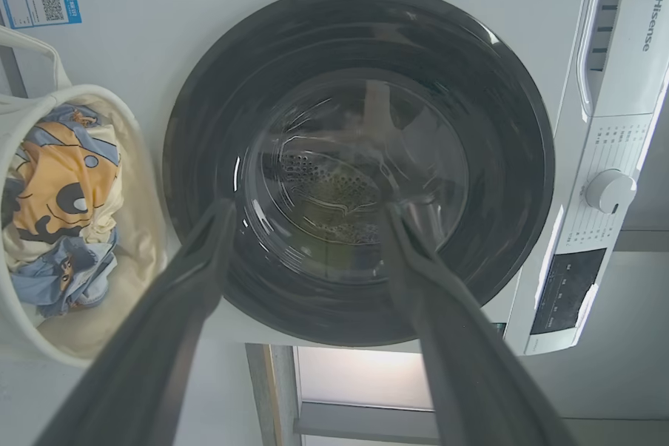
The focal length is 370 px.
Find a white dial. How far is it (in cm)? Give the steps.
Pixel: (612, 188)
Edges: (600, 210), (620, 172)
Size in pixels = √((620 - 600)² + (210 - 172)²) = 43 px
Real size ≈ 5.8 cm
Depth = focal length × real size / size in pixels = 370 × 5.8 / 43 = 49.9 cm
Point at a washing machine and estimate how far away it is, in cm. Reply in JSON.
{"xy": [422, 67], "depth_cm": 42.2}
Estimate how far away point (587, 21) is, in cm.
40.2
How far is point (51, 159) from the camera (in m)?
0.356
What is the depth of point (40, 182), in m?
0.348
